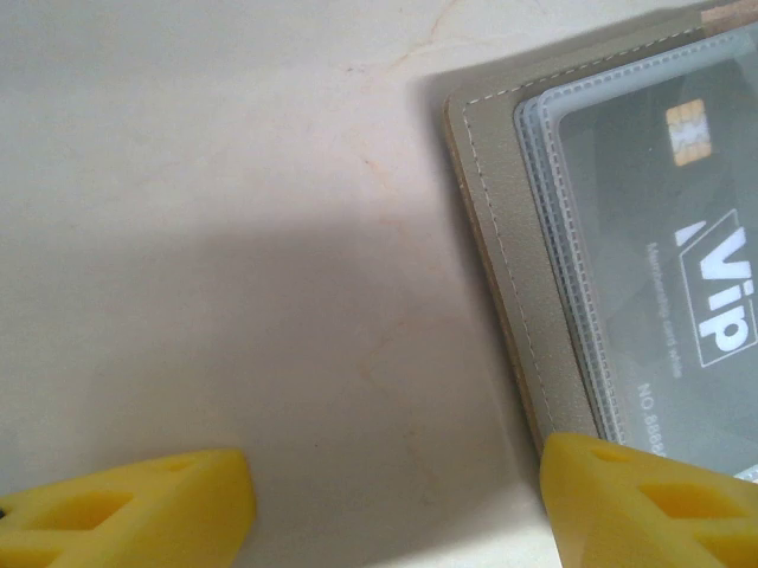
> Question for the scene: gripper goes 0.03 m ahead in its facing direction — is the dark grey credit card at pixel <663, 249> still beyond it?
No
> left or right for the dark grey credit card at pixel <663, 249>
Right
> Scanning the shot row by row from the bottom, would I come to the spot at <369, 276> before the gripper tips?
No
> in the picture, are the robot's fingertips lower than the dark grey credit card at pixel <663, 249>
Yes
